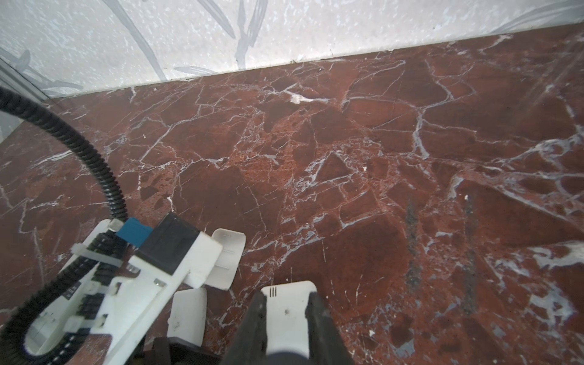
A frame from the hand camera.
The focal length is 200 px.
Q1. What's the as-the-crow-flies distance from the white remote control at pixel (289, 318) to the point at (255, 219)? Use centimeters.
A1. Straight line: 14.5cm.

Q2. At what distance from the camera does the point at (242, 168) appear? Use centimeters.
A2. 29.0cm.

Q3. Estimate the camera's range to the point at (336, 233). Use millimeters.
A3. 219mm or so.

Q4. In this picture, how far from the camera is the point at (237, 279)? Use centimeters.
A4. 21.3cm.

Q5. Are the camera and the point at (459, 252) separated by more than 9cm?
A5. Yes

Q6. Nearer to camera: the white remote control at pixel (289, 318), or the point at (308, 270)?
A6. That's the white remote control at pixel (289, 318).

